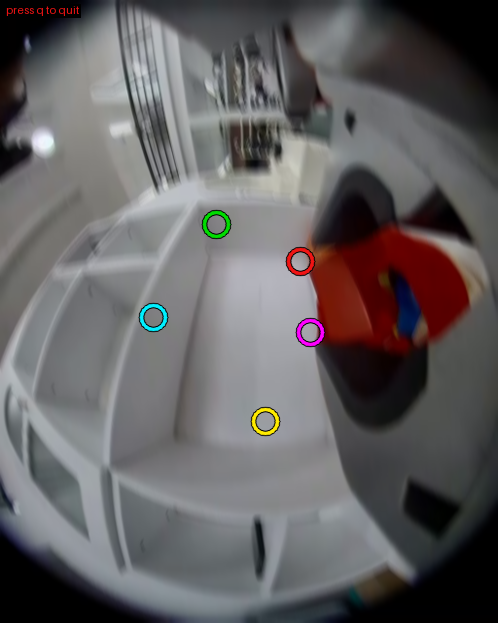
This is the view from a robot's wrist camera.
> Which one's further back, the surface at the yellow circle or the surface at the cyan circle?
the surface at the yellow circle
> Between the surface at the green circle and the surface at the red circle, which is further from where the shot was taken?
the surface at the red circle
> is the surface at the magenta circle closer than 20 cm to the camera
nope
